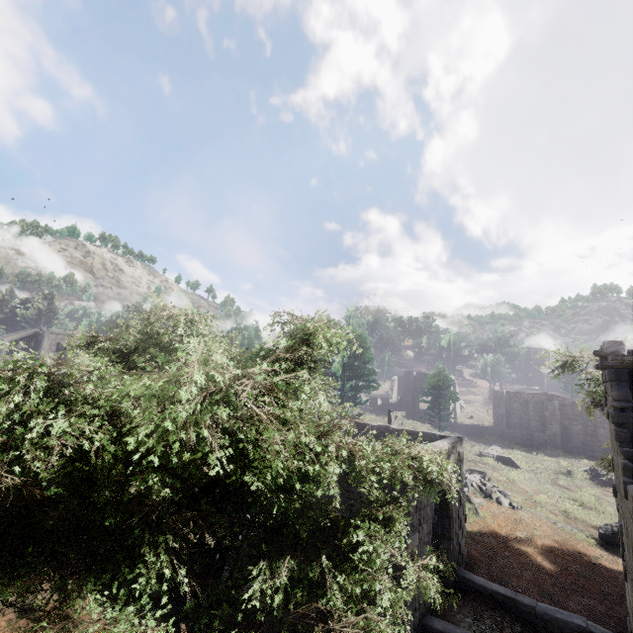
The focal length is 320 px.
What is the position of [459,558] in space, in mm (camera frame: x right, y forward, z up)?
(5482, 12141, -9276)

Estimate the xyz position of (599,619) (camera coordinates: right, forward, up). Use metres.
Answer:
(9.89, 11.05, -10.58)

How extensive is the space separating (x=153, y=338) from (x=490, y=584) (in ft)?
44.8

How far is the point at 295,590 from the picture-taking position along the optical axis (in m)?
4.50

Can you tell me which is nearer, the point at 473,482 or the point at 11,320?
the point at 473,482

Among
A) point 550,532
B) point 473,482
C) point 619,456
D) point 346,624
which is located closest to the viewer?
point 346,624

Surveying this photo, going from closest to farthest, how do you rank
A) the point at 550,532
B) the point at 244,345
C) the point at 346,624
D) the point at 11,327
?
the point at 346,624
the point at 550,532
the point at 244,345
the point at 11,327

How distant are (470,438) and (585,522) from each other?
1732 cm

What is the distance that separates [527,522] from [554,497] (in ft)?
25.1

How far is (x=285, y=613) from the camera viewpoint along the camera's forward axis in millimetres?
4359

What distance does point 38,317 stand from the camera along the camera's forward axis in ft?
199

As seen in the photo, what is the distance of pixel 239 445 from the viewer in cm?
367

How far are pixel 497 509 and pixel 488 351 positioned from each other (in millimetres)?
66529

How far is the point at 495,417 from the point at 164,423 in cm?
4303

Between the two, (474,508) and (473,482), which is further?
(473,482)

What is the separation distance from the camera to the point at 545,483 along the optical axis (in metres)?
25.4

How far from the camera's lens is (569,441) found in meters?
33.5

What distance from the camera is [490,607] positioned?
34.3 ft

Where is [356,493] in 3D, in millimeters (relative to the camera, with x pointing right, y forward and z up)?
(1251, 9883, -5513)

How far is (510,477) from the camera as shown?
79.2ft

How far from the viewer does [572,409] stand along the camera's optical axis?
1335 inches

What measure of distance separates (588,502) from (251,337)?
111ft

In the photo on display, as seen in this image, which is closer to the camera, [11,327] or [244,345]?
[244,345]
